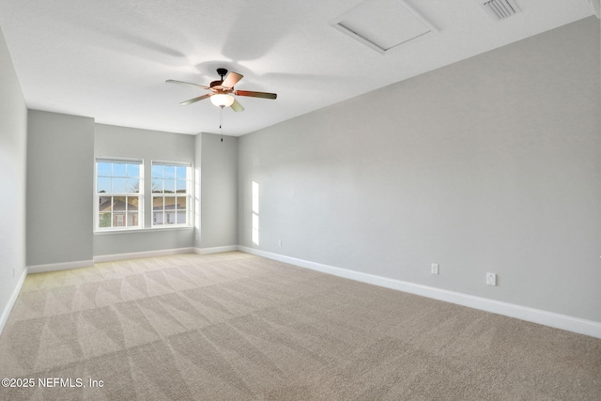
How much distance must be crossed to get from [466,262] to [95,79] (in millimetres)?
4932

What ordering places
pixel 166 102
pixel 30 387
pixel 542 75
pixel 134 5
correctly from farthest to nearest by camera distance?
pixel 166 102 > pixel 542 75 > pixel 134 5 > pixel 30 387

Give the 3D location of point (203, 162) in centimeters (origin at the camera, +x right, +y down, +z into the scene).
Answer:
(-217, -84, 691)

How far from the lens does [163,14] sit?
2549 mm

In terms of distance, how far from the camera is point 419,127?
3871 millimetres

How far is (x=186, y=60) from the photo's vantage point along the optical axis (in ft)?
11.0

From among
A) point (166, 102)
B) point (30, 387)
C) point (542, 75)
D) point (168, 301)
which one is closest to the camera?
point (30, 387)

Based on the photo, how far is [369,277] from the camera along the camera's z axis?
174 inches

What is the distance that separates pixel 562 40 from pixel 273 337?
374 centimetres

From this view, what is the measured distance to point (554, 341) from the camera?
258 centimetres

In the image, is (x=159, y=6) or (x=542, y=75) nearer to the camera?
(x=159, y=6)

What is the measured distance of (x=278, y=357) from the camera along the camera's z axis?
7.75ft

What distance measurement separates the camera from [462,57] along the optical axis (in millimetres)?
3408

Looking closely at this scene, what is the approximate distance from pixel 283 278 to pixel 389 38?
3.44m

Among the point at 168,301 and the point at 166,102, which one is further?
the point at 166,102

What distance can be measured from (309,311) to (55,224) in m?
4.76

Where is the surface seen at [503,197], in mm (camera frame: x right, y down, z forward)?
(2086, -29, 3170)

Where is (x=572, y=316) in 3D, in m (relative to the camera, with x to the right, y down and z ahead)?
(2.43, 1.04, 2.76)

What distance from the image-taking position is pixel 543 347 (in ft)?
8.20

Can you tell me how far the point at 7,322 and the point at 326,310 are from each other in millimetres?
3175

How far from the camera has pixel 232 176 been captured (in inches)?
288

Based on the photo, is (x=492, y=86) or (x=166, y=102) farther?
(x=166, y=102)

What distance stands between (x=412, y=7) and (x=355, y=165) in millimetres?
2378
